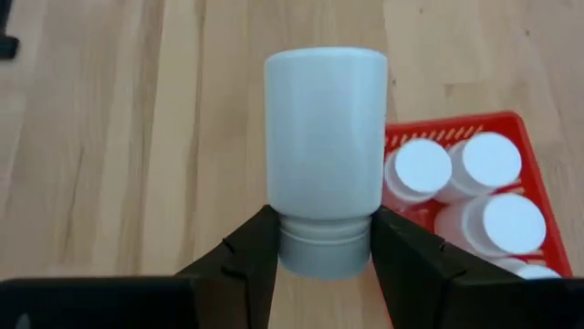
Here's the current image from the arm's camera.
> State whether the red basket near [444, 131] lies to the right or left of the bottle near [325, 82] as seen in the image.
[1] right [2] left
1
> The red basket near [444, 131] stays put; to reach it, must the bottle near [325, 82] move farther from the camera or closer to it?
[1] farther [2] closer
1
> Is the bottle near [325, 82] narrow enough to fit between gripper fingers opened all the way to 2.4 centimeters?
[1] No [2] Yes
1
